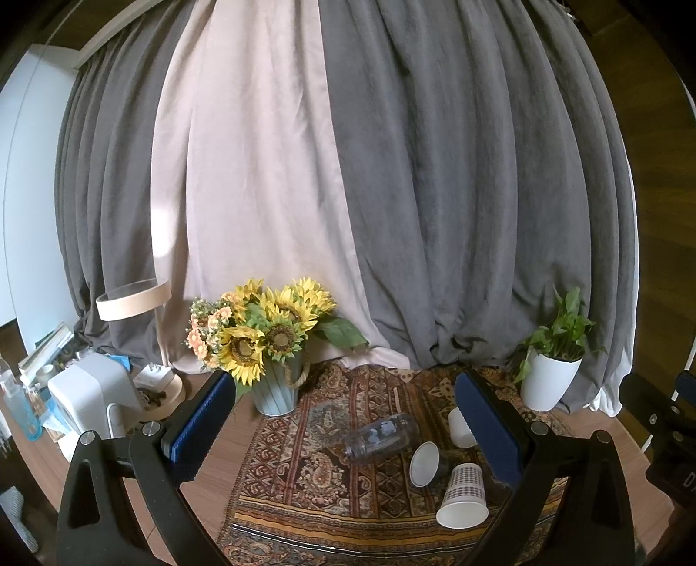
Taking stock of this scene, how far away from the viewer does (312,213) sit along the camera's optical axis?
49.2 cm

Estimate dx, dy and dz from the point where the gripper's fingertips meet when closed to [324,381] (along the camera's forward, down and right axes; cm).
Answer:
(50.7, 17.8, -4.9)

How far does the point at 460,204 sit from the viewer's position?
479 mm

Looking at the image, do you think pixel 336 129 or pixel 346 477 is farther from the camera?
pixel 336 129

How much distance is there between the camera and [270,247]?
0.546 metres

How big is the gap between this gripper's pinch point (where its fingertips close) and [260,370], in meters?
0.290

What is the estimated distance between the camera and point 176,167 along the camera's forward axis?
0.487 m

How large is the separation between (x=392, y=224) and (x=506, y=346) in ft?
1.375

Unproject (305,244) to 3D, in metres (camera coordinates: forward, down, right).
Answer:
(0.529, -0.103, -0.078)

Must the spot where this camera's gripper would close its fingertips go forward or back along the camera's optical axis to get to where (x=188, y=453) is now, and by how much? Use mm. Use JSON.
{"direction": "back", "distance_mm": 68}

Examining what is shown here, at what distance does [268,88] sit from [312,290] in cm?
44.6

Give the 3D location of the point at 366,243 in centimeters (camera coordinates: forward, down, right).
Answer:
(57.0, -11.2, 4.8)

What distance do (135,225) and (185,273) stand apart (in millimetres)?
211

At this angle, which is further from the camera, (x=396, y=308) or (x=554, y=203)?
(x=396, y=308)

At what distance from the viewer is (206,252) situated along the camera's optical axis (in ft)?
1.713

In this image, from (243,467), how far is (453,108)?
0.778 m

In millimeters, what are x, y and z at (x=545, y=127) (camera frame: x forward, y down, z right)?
(345, -343, 410)

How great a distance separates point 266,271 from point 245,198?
0.537ft

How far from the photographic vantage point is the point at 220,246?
1.698ft

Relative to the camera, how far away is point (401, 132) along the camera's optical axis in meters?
0.408

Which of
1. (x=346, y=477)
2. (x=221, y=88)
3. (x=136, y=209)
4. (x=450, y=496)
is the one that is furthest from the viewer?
(x=136, y=209)

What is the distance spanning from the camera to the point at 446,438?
0.437m

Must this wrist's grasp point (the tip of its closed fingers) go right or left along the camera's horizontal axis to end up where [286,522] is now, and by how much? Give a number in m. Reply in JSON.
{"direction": "left", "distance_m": 0.083}

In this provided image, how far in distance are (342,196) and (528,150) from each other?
0.438 meters

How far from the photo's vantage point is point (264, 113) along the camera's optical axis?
1.465 feet

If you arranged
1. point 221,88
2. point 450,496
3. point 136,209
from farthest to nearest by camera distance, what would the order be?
point 136,209 → point 221,88 → point 450,496
